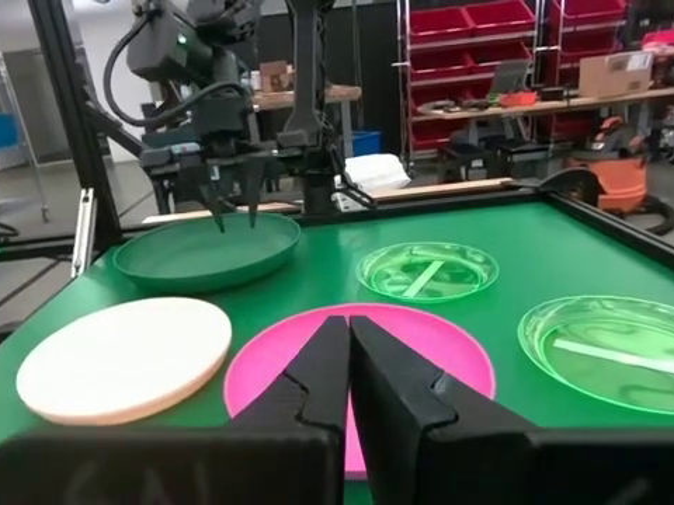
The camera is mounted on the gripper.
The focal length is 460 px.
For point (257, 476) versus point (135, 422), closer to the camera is point (257, 476).
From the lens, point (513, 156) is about 117.5 inches away.
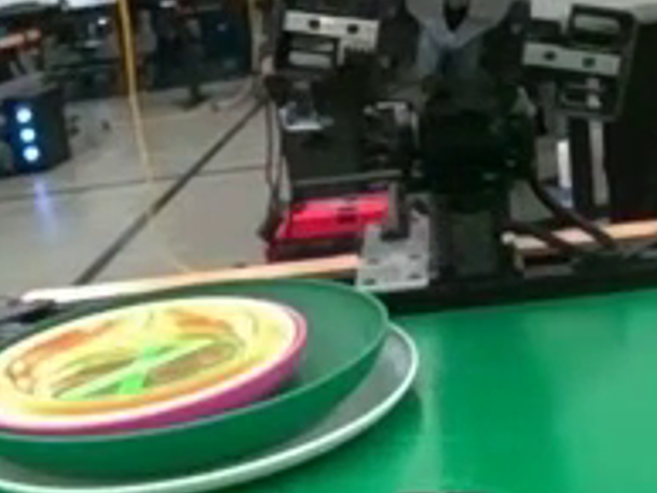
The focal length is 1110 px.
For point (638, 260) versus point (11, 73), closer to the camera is point (638, 260).
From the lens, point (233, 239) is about 151.7 inches away.
